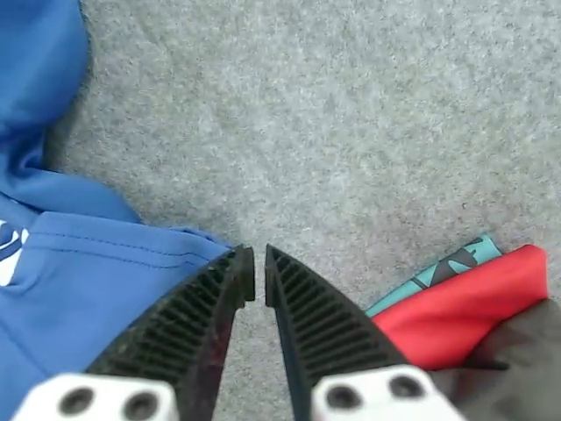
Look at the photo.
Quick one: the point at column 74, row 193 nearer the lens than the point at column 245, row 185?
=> yes
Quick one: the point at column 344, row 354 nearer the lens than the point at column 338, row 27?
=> yes
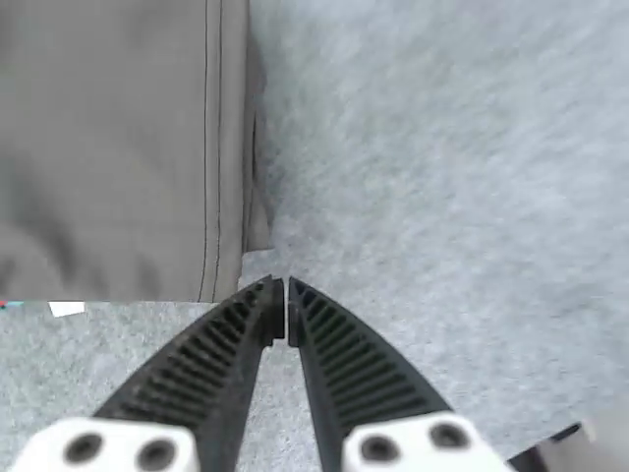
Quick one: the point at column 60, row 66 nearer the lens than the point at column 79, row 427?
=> no
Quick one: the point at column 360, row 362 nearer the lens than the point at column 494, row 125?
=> yes
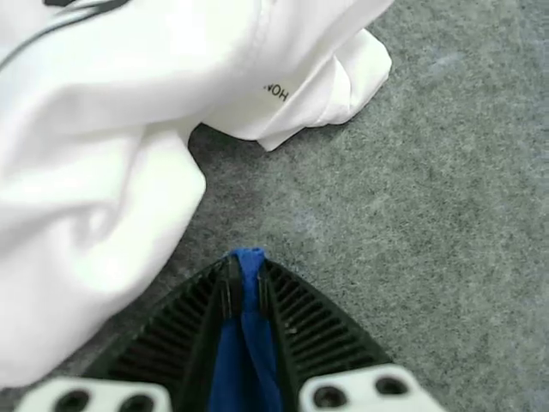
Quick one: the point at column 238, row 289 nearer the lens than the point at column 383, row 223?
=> yes
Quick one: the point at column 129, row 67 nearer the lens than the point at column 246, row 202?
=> yes
